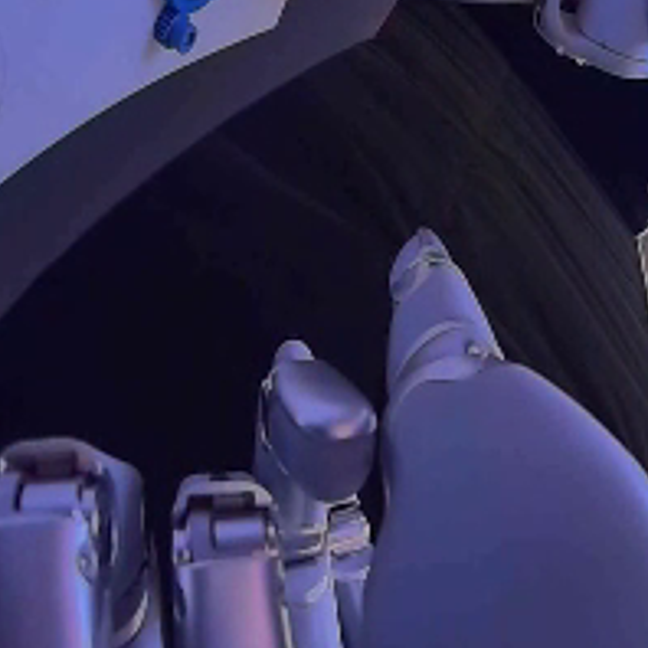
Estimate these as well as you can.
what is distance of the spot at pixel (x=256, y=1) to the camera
~34.8 cm
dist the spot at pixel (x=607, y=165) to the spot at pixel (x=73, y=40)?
~311.1 cm
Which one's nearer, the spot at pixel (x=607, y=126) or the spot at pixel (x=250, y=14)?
The spot at pixel (x=250, y=14)
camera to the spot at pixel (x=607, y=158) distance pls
~247.9 cm
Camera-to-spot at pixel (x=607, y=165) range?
~250.2 cm
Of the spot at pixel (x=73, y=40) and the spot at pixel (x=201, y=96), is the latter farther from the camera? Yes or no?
Yes
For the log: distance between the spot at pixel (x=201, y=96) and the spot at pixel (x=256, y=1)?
~8.8 cm
